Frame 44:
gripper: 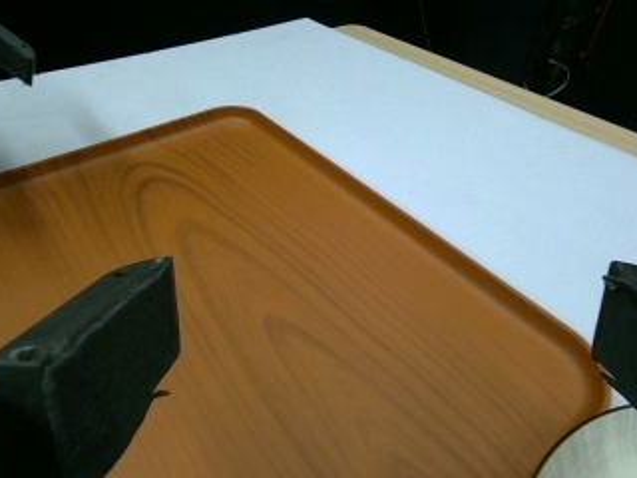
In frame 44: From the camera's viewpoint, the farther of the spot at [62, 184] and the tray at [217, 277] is the spot at [62, 184].
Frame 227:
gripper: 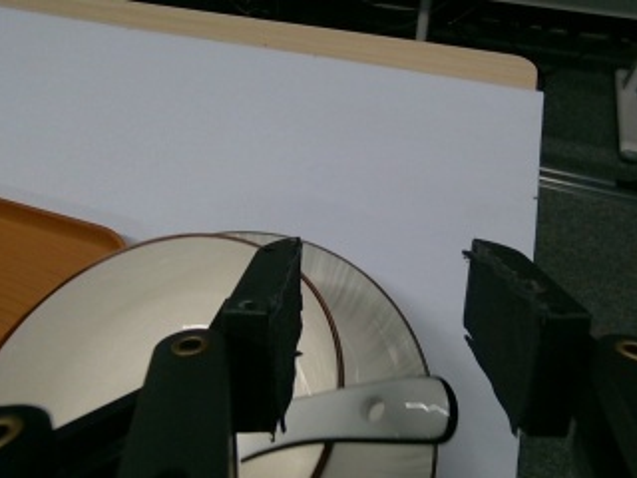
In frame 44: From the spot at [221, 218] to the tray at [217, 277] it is 5.7 cm.
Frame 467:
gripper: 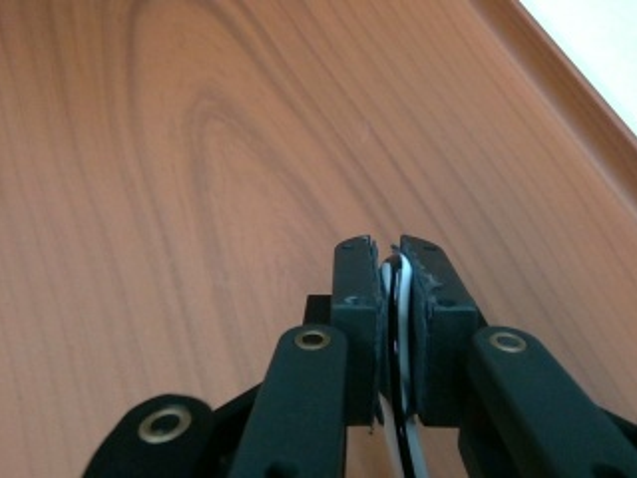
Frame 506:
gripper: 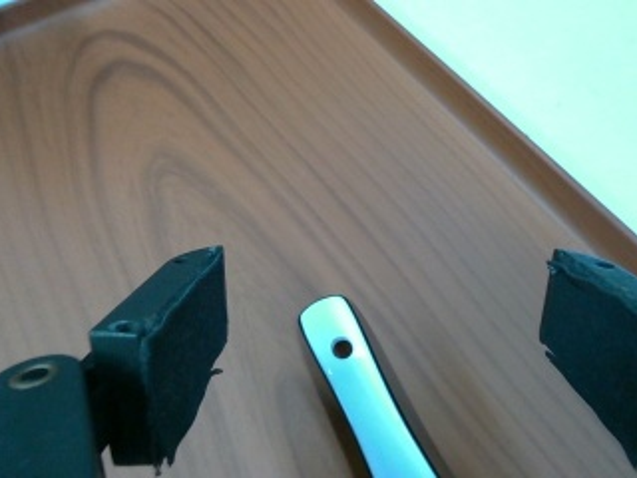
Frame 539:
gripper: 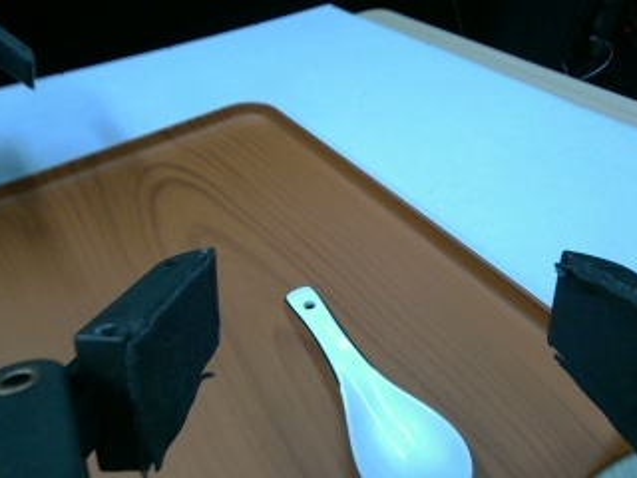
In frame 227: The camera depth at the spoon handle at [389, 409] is 11.9 cm.
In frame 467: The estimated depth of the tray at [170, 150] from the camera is 15.5 cm.
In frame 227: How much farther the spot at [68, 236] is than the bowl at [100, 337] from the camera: 11.4 cm.
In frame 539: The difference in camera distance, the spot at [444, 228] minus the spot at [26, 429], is 23.6 cm.
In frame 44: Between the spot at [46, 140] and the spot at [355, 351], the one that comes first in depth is the spot at [355, 351].
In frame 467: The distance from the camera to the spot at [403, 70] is 16.1 cm.
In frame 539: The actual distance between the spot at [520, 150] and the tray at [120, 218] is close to 31.5 cm.
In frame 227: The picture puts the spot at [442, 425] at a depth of 11.2 cm.
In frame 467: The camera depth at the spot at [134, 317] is 13.3 cm.
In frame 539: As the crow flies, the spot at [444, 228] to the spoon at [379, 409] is 14.0 cm.
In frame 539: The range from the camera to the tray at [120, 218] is 31.6 cm.
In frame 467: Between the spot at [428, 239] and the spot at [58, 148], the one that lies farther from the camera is the spot at [58, 148].
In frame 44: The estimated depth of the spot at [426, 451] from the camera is 19.0 cm.
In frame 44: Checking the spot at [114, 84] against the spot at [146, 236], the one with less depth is the spot at [146, 236].
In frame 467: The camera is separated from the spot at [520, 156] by 14.4 cm.
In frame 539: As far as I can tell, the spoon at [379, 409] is 19.3 cm from the camera.
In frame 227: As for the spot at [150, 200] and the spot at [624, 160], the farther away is the spot at [624, 160].
